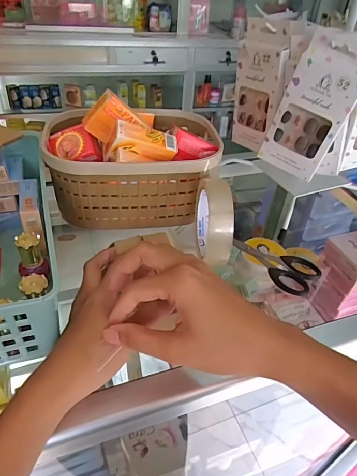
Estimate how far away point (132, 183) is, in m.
0.420
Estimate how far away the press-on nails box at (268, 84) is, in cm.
41.5
